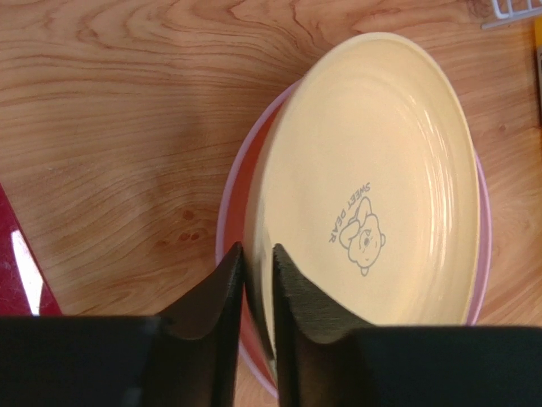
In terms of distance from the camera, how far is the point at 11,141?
0.480 feet

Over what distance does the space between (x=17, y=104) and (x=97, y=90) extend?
0.106 ft

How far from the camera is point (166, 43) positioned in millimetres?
177

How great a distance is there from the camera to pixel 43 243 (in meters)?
0.151

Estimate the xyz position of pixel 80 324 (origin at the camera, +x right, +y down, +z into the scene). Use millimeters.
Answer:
(-18, 11, 33)

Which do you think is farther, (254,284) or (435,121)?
(435,121)

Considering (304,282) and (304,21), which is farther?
(304,21)

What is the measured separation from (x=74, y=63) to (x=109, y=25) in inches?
0.97

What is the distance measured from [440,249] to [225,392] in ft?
0.644

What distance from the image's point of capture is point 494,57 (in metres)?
0.306

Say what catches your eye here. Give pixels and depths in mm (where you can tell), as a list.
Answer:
- pink plate (228, 204)
- counter (105, 128): 164 mm
- cream plate (368, 187): 201 mm

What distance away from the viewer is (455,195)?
23.4 cm

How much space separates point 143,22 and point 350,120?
11.1 centimetres

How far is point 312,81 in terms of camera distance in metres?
0.162

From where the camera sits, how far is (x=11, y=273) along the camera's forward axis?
145 millimetres

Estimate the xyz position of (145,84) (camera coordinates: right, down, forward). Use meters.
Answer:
(-0.060, -0.056, 0.172)

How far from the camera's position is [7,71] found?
0.146m
